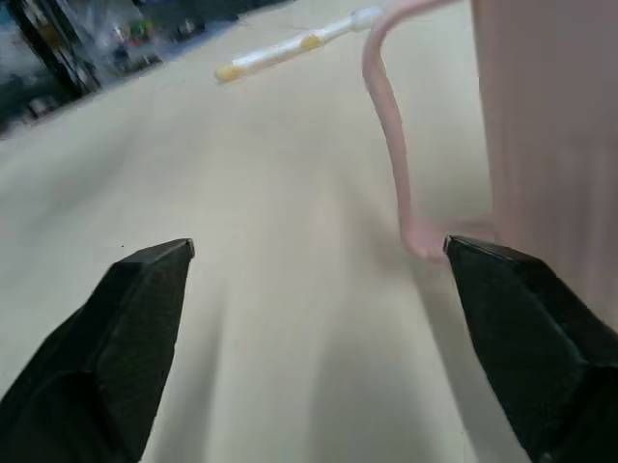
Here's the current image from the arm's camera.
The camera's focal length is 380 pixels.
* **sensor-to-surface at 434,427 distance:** 10 cm.
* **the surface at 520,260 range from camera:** 7 cm.
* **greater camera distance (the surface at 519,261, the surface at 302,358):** The surface at 302,358.
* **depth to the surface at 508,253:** 8 cm.
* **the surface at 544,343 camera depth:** 6 cm.
